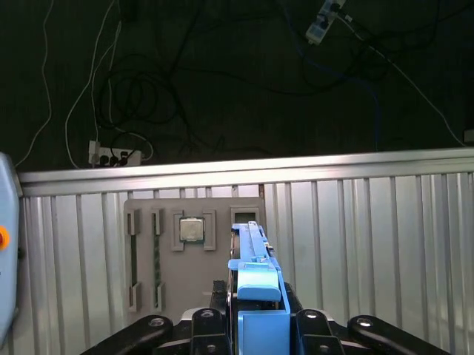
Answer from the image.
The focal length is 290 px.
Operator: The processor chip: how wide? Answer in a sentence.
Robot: My estimate is 34 mm.
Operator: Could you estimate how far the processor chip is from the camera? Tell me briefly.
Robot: 425 mm from the camera.
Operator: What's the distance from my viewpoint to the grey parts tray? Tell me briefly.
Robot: Looks like 436 mm.
